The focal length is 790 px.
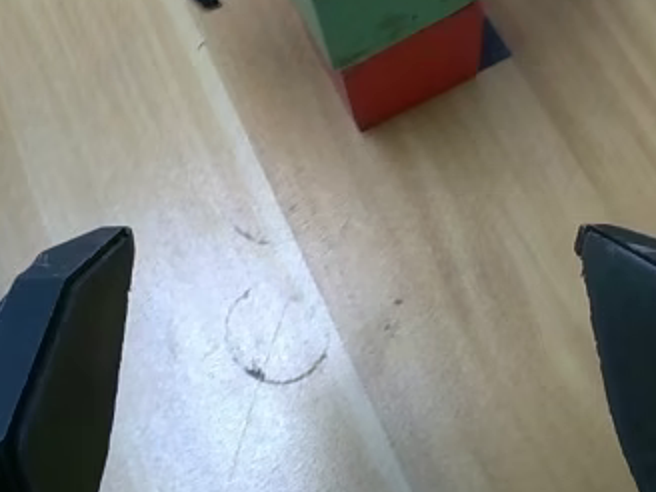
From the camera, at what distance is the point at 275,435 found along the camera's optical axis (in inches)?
8.30

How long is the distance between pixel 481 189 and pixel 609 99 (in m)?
0.044

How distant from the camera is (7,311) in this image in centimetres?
8.9

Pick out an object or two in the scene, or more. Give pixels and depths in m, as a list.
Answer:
- red block [423, 67]: 0.212 m

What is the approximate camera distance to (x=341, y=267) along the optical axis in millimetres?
222

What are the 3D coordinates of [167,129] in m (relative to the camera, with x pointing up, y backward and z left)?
(0.036, -0.239, 0.050)

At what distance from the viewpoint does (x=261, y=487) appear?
207 mm

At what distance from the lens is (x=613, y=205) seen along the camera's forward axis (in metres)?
0.217

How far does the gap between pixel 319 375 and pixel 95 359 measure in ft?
0.389

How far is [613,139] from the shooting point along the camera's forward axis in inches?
8.77

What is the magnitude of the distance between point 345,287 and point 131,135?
82 mm

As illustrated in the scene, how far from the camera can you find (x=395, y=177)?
227 mm

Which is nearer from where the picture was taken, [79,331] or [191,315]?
[79,331]

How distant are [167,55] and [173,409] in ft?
0.361

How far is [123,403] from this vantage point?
0.714 ft

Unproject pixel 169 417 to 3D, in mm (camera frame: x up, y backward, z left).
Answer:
(-47, -215, 44)

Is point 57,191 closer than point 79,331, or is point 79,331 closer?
point 79,331

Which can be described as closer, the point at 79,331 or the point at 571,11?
the point at 79,331
